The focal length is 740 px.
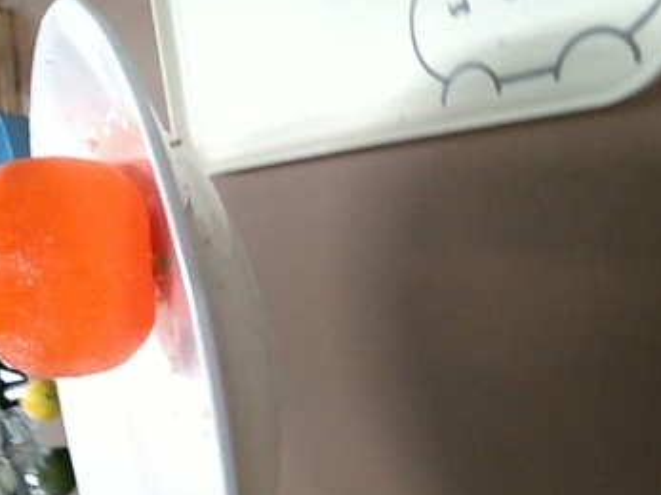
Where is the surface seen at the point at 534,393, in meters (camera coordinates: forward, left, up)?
(0.272, -0.075, -0.054)

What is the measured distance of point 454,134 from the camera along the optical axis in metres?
0.288

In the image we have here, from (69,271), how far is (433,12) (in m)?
0.168

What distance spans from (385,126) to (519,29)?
0.078 m

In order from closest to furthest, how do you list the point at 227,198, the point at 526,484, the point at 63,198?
the point at 63,198 < the point at 526,484 < the point at 227,198

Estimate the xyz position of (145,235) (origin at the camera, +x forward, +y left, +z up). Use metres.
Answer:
(0.221, 0.056, 0.004)

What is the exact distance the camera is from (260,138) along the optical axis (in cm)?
41.0

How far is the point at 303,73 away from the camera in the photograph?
0.362 meters

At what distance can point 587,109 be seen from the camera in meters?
0.234

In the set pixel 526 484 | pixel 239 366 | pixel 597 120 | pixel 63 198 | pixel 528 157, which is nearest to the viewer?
pixel 239 366

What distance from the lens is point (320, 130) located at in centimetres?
35.9

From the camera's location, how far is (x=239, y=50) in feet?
1.357

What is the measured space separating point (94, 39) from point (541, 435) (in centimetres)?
20.2

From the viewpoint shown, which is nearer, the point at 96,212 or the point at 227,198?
the point at 96,212

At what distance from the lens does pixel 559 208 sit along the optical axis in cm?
25.1

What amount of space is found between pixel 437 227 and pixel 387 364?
0.080m

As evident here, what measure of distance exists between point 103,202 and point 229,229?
0.057m

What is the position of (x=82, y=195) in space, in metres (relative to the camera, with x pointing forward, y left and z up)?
(0.209, 0.071, 0.015)

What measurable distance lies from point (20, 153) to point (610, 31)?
2.405 ft

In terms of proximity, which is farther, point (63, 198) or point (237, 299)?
point (63, 198)

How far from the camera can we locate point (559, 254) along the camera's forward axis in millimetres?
254

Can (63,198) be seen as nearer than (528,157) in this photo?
Yes

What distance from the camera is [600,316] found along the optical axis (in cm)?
24.3
